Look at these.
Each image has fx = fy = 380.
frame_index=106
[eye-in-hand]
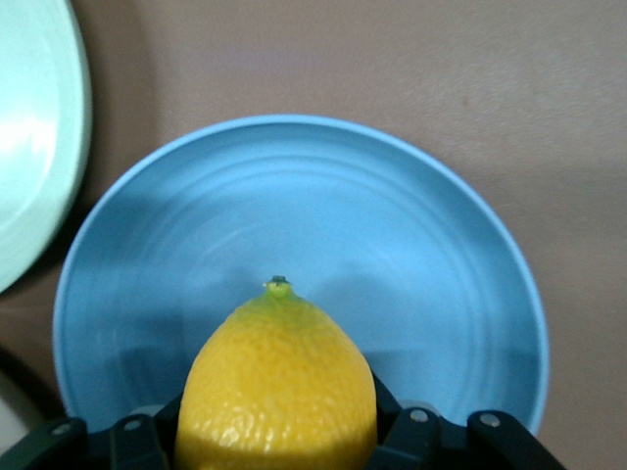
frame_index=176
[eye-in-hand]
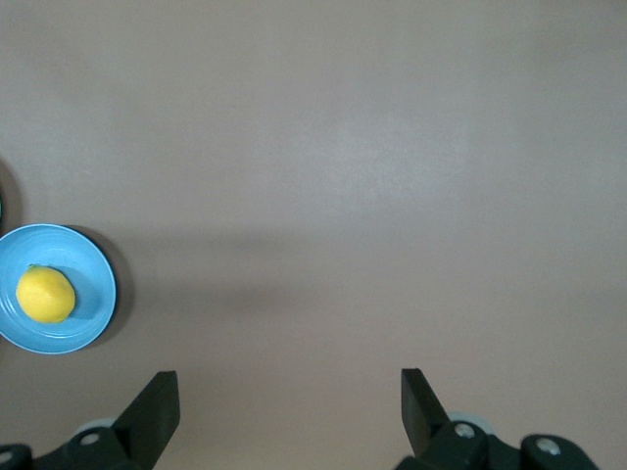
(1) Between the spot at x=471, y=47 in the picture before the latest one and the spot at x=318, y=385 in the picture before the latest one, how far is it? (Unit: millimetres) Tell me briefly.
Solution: 138 millimeters or so.
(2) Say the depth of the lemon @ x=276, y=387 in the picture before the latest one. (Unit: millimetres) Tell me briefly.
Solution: 96 millimeters or so.
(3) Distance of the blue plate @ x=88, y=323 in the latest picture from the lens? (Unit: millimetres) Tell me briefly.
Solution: Depth: 581 millimeters.
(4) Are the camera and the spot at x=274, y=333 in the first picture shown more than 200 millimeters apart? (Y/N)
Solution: N
